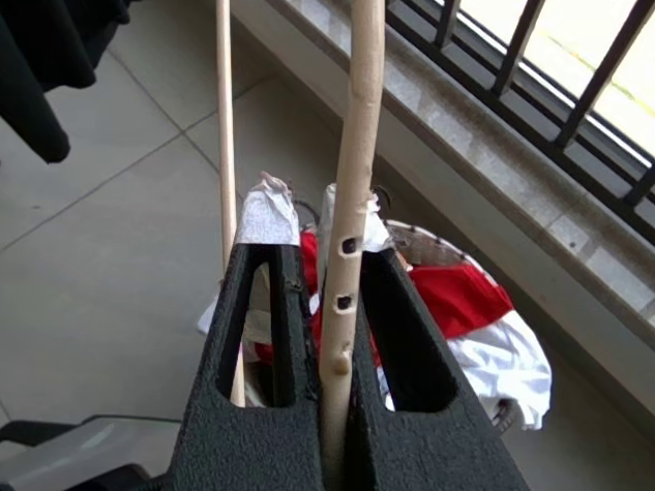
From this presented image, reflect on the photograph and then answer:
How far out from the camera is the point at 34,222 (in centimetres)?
135.2

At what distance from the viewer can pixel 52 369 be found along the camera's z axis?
1.219 metres

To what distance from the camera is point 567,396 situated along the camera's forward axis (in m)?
1.198

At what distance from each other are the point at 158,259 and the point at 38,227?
27.6 cm

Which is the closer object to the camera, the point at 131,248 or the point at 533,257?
the point at 533,257

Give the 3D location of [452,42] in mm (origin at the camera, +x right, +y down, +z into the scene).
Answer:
(201, -328, 1110)

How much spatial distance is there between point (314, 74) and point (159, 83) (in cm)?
39.5

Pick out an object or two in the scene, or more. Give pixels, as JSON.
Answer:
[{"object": "hanger", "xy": [357, 112]}]

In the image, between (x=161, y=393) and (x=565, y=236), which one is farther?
(x=161, y=393)

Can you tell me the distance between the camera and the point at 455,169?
3.657ft

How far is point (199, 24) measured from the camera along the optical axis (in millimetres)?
1565

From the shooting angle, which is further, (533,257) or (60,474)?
(533,257)

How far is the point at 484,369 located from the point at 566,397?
427mm

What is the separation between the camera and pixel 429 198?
1248 millimetres

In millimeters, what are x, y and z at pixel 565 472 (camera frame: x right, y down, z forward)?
(384, 371, 1148)

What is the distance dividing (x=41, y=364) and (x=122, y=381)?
0.537ft

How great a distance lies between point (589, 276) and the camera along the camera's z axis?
1009mm

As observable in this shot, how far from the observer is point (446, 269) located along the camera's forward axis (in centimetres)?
87.8
